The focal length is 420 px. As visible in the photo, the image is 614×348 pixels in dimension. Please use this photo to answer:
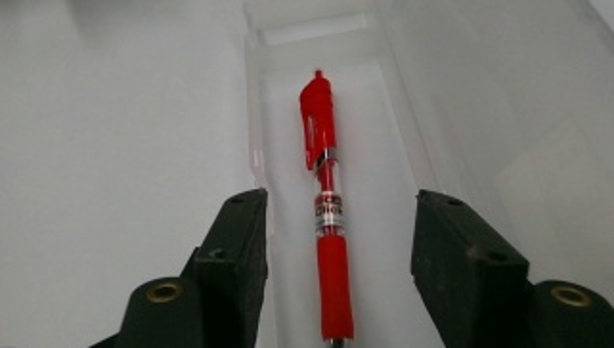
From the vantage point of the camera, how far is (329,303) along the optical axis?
0.489 ft

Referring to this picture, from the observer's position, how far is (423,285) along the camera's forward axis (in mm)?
94

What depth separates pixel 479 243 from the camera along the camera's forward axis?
7.5cm

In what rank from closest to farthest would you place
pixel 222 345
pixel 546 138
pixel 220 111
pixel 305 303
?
pixel 222 345 < pixel 305 303 < pixel 546 138 < pixel 220 111

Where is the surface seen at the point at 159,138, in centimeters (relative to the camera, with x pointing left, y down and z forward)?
(7.6, -1.8, 21.5)

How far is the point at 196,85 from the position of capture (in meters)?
0.234

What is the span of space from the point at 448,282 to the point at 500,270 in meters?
0.014

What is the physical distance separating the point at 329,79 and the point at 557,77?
11.2 centimetres

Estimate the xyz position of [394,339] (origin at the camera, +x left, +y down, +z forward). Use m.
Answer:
(-0.032, 0.060, 0.148)

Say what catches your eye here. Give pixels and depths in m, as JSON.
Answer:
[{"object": "pen", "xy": [329, 249], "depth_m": 0.158}]

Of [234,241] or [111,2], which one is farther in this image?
[111,2]

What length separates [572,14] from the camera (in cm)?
23.0

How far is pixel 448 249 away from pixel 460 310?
0.012 meters

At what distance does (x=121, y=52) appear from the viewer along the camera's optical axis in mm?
258

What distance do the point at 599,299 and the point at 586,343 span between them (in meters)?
0.013

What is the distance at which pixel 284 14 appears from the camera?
0.844ft

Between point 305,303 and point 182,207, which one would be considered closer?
point 305,303

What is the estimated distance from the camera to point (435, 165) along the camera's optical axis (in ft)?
0.614
